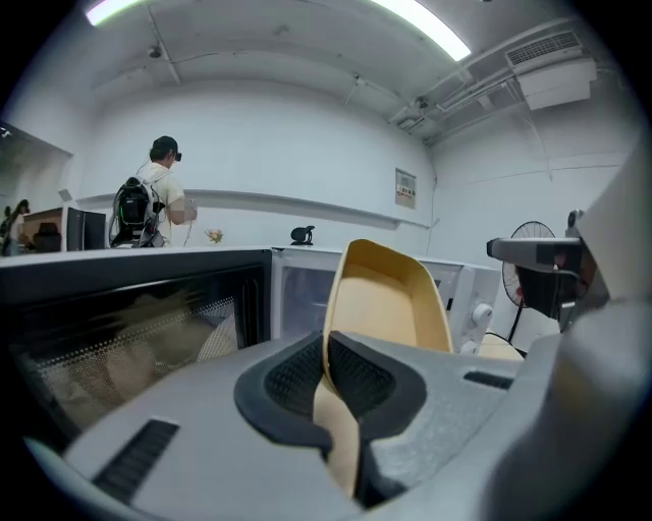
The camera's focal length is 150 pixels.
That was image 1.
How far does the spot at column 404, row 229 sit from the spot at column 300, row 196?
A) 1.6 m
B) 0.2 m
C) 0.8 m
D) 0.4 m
A
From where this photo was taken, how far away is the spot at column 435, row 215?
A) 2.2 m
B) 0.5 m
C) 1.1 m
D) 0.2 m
A
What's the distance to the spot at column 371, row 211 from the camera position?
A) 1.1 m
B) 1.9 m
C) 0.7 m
B
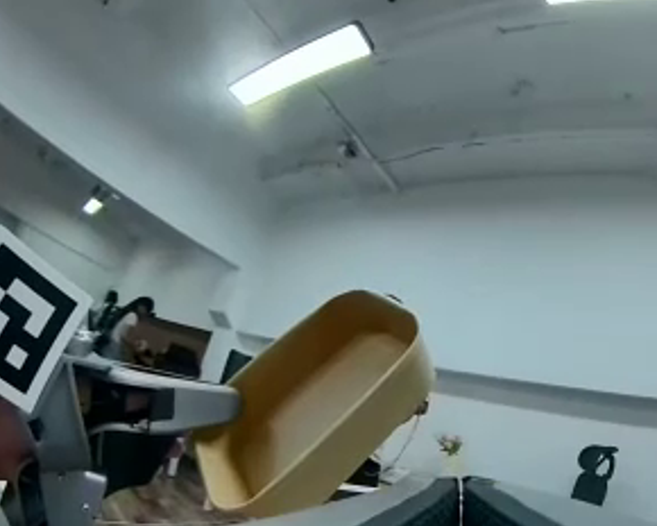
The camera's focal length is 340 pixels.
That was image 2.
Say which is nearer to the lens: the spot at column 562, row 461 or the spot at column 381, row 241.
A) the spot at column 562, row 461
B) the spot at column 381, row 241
A
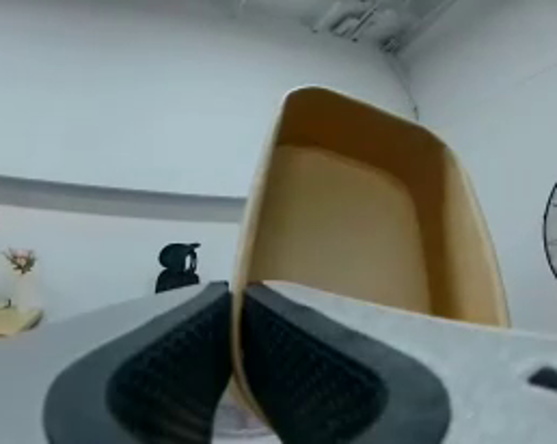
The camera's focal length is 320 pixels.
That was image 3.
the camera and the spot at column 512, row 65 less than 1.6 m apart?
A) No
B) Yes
A
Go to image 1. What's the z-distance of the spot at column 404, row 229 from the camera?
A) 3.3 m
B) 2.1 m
B
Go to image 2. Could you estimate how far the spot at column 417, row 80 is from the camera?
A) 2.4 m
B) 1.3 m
A
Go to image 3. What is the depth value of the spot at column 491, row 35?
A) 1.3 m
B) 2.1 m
B
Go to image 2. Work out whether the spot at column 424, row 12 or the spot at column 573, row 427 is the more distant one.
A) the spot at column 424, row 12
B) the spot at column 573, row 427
A
